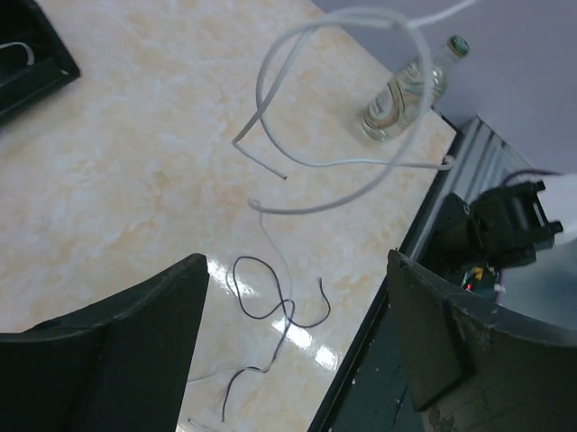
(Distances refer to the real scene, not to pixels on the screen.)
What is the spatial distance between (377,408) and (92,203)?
1.184ft

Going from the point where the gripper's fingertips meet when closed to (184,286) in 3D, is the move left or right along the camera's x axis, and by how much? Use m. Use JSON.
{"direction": "left", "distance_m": 0.037}

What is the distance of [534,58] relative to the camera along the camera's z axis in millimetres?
548

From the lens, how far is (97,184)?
1.142ft

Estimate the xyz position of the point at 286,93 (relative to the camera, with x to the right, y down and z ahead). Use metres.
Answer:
(-0.010, -0.174, 0.496)

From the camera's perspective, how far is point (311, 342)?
377mm

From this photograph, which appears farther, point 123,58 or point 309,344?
point 123,58

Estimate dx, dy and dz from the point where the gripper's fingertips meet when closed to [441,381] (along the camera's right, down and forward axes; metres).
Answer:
(0.037, 0.024, -0.059)

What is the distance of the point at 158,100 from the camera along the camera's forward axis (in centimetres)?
41.0

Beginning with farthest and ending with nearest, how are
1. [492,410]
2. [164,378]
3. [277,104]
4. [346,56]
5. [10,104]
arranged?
1. [346,56]
2. [277,104]
3. [10,104]
4. [164,378]
5. [492,410]

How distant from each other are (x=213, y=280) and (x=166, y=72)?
10.34 inches

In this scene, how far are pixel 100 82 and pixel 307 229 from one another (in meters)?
0.289

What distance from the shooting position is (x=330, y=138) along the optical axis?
0.497m

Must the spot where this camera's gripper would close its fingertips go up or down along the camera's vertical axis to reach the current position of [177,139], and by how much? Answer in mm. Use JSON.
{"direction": "up", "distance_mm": 108}

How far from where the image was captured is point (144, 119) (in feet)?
1.293

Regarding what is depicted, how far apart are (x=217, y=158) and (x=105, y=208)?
0.133 m

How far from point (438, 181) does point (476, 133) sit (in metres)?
0.168

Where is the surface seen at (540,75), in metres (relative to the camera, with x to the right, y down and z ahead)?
(0.398, -0.228, 0.560)

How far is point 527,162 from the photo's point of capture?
67.0 centimetres

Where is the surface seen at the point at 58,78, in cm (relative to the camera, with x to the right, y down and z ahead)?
(-22.9, -13.5, 34.0)

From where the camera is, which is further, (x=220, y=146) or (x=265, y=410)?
(x=220, y=146)

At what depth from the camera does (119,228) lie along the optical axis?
0.341m

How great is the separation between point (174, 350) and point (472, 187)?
0.581 meters

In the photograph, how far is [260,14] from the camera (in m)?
0.534

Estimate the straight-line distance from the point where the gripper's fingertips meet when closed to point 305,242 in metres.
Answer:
0.270

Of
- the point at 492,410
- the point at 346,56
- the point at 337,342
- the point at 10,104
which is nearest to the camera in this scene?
the point at 492,410

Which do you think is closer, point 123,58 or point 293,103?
point 123,58
